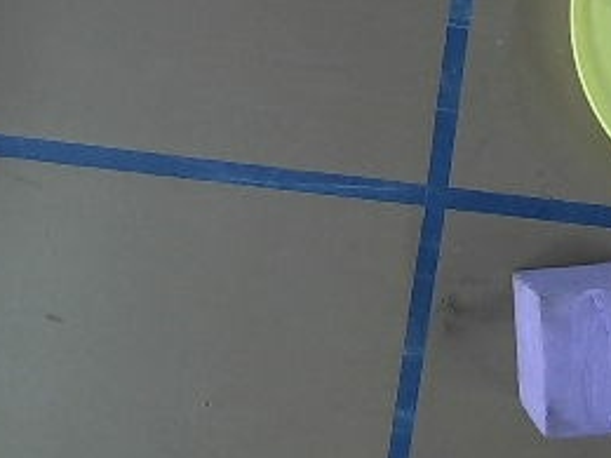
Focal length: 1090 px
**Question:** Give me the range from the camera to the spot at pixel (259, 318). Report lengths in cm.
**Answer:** Around 50.1 centimeters.

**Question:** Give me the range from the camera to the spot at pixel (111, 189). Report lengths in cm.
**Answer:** Around 49.1 centimeters.

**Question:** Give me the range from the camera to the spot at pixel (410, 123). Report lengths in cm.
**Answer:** Around 48.6 centimeters.

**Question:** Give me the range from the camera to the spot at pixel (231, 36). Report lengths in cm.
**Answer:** Around 48.0 centimeters.

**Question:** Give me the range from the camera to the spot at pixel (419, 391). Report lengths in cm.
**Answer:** Around 50.6 centimeters.

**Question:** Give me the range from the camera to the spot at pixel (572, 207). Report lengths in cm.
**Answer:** Around 49.2 centimeters.

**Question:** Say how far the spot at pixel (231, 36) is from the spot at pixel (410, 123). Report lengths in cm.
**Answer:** Around 8.8 centimeters.

